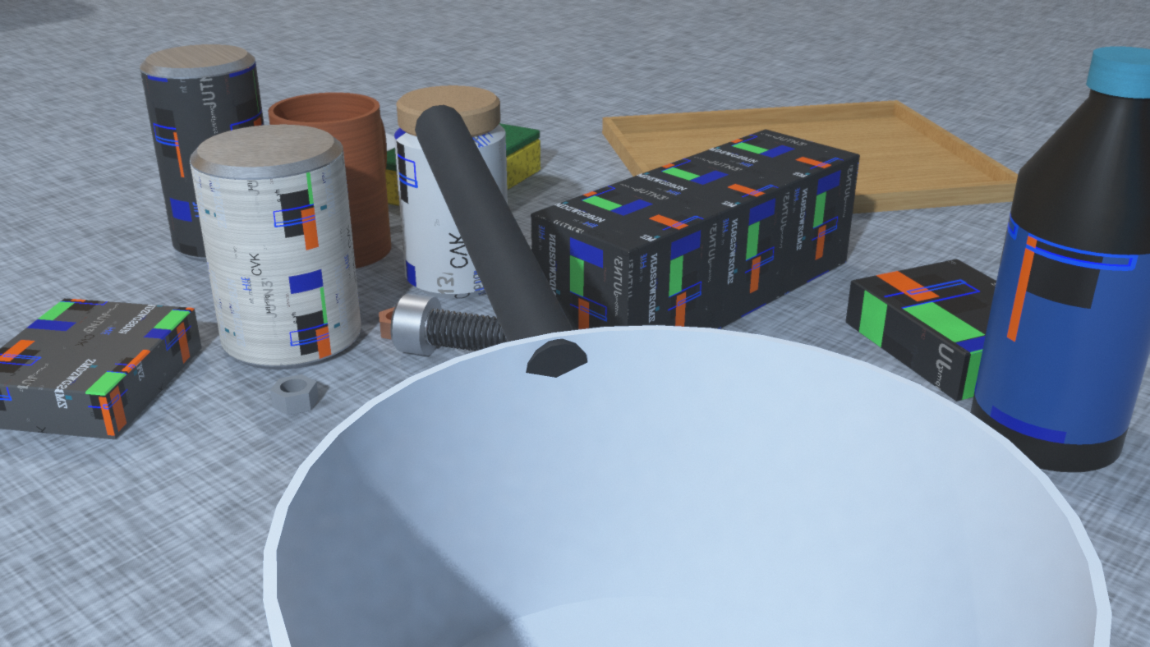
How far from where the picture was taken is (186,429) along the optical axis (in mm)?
513

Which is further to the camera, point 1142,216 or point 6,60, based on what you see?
point 6,60

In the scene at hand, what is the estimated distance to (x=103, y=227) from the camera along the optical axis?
732mm

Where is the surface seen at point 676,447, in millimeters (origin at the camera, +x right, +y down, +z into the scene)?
(35, 43, 377)

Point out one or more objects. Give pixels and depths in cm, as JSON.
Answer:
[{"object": "bottle", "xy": [1076, 281], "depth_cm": 44.5}, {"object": "can", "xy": [278, 244], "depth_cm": 52.7}]

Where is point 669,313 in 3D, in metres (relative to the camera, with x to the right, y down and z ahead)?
(0.049, -0.005, 0.563)

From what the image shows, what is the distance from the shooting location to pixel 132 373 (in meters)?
0.515

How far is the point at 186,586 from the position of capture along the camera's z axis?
417 millimetres

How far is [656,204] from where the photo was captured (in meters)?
0.576

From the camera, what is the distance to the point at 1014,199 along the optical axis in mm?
466

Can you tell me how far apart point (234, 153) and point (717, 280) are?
0.836ft

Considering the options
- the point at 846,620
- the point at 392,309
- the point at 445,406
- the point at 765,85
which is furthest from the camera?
the point at 765,85

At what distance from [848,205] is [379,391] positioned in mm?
305

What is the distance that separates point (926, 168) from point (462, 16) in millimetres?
679

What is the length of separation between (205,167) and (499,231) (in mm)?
192

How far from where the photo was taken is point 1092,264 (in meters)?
0.439

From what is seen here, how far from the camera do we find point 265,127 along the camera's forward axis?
566mm

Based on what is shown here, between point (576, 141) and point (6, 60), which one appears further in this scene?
point (6, 60)
